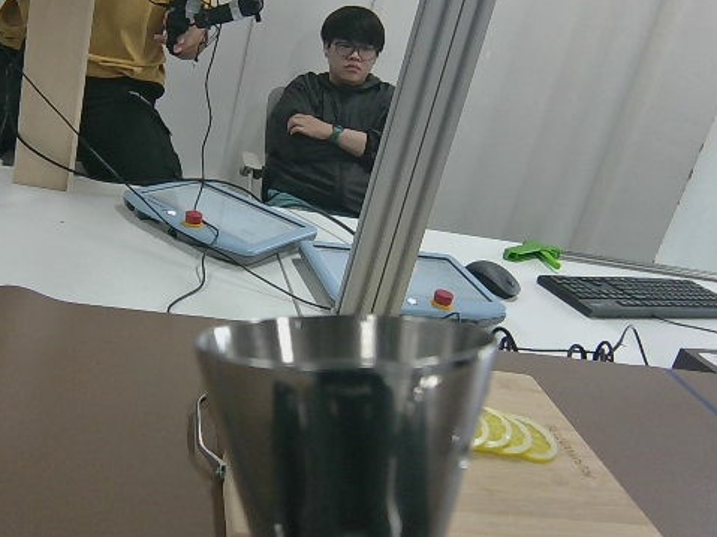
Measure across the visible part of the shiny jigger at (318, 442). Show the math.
Actual size ≈ 7.0 cm
Edge pixels: (222, 442), (470, 442)
Size in the image = 470 − 222 = 248 px
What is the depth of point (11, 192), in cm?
119.0
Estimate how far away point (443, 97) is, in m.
0.642
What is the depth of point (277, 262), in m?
1.153
